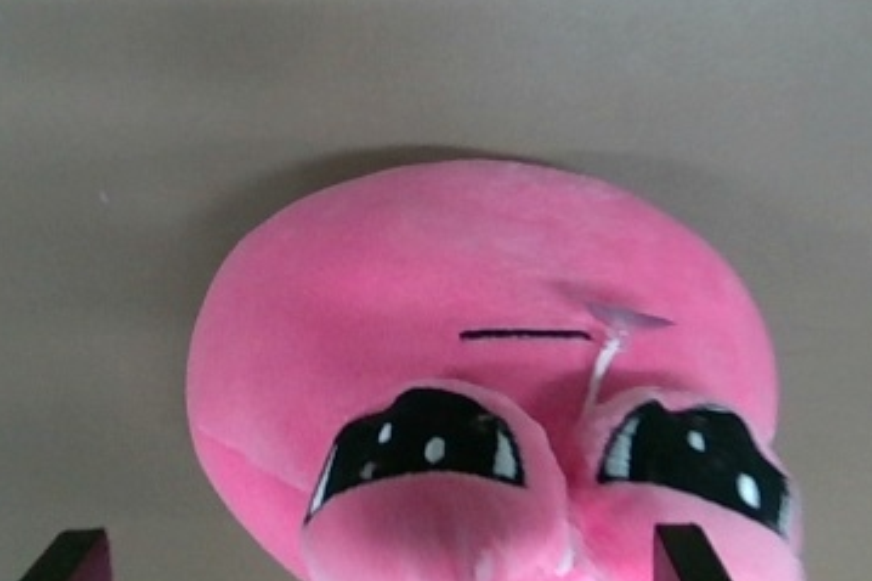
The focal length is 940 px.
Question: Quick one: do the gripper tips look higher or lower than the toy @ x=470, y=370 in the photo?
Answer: lower

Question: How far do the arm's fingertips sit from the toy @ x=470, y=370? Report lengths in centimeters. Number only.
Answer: 7.4

